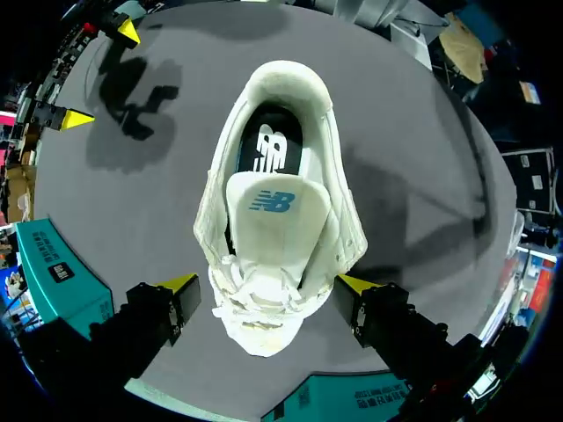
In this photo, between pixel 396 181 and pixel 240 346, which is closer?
pixel 396 181

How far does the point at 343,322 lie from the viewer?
0.220 meters

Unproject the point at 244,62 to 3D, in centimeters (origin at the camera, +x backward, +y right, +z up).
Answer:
(-19.4, -4.1, 20.2)

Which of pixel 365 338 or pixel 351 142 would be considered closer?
pixel 365 338

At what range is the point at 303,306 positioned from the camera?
12.4 cm

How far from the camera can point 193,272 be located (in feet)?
0.710

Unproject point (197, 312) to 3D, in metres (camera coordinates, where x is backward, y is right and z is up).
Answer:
(-0.222, -0.111, -0.147)

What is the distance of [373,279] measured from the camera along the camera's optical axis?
8.45 inches

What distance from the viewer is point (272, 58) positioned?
19.3 cm

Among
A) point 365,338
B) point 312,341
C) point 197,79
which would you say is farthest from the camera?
point 312,341

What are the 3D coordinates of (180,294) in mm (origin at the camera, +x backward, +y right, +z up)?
(-79, -48, -43)

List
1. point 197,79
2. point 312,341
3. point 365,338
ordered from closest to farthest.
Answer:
point 365,338 → point 197,79 → point 312,341

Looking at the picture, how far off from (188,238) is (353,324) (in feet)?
0.667

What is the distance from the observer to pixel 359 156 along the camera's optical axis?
20.3 cm

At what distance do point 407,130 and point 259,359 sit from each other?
1.354 ft

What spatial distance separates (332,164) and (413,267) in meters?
0.224

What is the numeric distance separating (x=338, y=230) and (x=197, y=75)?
26.6 centimetres

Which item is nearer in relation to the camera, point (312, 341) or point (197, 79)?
point (197, 79)

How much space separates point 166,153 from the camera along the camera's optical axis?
8.07 inches

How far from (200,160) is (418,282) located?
14.30 inches

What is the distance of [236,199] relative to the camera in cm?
12.1

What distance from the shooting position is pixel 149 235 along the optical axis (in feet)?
0.701

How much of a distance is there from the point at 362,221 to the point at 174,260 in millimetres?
246
